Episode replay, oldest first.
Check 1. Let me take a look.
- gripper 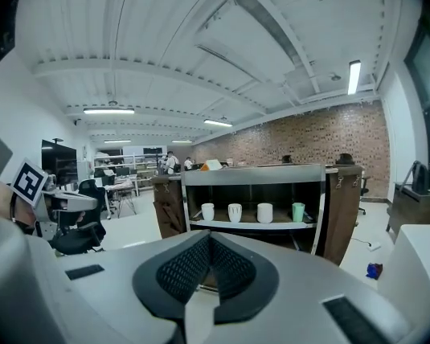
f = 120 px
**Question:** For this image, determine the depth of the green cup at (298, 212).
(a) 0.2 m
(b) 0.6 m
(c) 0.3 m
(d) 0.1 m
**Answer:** b

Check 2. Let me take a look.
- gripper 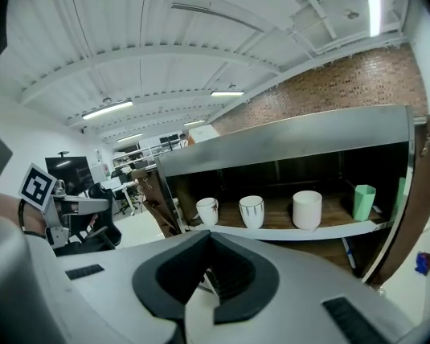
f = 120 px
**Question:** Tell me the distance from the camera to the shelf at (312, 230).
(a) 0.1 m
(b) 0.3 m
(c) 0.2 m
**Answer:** b

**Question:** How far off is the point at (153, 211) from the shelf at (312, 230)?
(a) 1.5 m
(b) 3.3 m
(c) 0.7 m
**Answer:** c

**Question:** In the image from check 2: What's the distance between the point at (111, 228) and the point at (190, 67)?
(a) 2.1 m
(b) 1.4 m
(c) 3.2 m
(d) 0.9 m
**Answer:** c

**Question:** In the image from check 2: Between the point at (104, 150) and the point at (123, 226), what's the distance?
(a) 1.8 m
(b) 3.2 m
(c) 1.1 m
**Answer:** b

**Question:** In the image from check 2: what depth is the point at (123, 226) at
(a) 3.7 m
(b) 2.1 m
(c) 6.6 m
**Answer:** b

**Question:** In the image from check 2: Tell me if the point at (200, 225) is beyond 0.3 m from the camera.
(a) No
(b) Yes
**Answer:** b

